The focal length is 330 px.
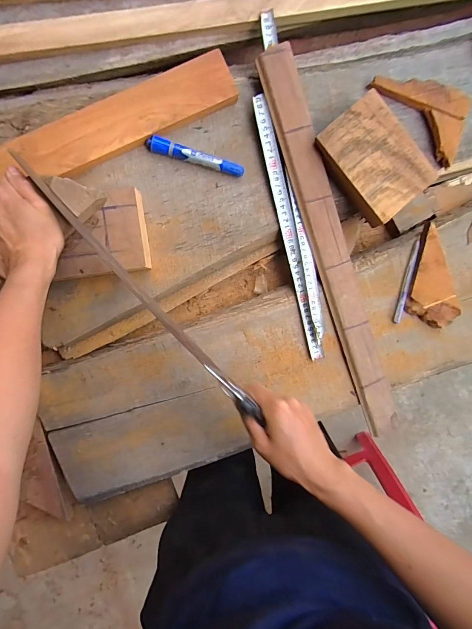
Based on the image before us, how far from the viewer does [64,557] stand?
1.832 feet

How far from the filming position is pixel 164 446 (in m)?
0.526

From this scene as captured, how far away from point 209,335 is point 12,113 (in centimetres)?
41.4

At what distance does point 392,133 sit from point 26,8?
52.0cm

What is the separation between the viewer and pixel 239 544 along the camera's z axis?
38.0 cm

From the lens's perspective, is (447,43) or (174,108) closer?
(174,108)

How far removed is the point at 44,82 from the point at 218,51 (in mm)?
249

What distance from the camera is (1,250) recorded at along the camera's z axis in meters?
0.350

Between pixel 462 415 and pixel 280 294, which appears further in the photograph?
pixel 462 415

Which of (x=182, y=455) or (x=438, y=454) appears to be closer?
(x=182, y=455)

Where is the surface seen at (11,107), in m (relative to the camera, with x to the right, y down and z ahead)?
(-0.316, -0.293, 0.471)

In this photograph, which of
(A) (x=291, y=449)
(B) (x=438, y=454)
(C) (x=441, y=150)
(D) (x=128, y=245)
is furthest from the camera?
(B) (x=438, y=454)

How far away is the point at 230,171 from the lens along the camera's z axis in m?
0.473

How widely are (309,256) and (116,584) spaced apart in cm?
146.1

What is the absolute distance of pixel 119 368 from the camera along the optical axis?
50.0 cm

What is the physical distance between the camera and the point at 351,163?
0.456m

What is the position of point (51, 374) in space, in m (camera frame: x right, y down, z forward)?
(-0.272, 0.088, 0.492)

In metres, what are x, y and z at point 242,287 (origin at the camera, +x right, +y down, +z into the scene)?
(0.011, -0.043, 0.542)

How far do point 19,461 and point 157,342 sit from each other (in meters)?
0.285

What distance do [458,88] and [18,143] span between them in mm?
616

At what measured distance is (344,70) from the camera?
19.05 inches

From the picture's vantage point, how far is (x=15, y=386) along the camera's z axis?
246 millimetres

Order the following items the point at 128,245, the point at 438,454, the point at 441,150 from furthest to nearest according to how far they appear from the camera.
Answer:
the point at 438,454, the point at 441,150, the point at 128,245
